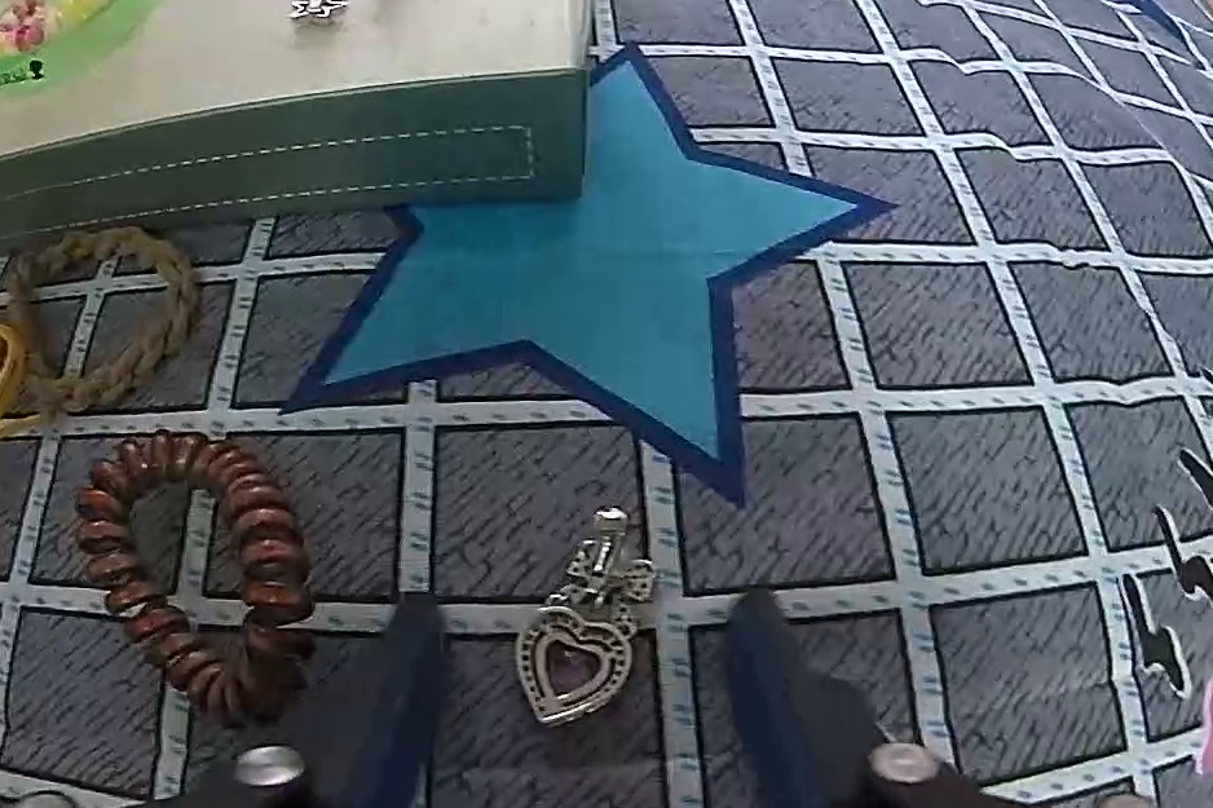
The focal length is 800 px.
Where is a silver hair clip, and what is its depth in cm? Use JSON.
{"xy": [585, 627], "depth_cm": 12.8}
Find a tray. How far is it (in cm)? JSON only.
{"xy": [441, 91], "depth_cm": 14.8}
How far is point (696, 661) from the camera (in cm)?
12.6
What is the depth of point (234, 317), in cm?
16.3
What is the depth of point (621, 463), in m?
0.14
